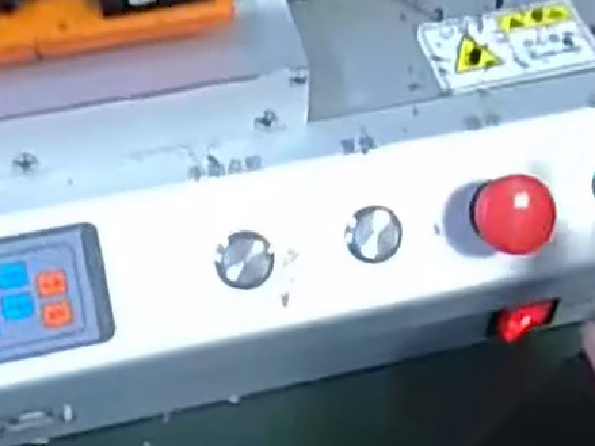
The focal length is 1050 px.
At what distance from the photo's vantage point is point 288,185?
0.388 metres

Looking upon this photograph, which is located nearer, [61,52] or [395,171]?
[61,52]

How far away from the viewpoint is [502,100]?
1.328 feet

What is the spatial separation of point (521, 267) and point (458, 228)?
29mm

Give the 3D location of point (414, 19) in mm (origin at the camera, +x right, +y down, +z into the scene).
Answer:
(48, -84, 431)

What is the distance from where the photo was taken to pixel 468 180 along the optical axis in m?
0.398

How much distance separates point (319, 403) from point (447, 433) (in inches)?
2.26

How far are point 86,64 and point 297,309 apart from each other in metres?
0.118

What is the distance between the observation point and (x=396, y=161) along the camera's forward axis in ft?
1.295

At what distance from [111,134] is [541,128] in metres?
0.162

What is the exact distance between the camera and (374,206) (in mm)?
395

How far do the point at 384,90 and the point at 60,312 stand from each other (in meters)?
0.148

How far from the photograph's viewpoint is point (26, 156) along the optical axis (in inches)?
14.68

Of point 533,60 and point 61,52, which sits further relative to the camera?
point 533,60

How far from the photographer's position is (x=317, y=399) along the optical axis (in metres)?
0.460

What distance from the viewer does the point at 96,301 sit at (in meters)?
0.377

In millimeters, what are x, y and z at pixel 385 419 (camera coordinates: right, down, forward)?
(37, 83, 451)

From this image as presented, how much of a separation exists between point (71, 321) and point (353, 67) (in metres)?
0.146

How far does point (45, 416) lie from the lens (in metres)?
0.436

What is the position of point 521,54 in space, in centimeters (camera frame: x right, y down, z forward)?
(9.0, -6.8, 42.1)

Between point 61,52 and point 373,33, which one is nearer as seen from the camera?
point 61,52
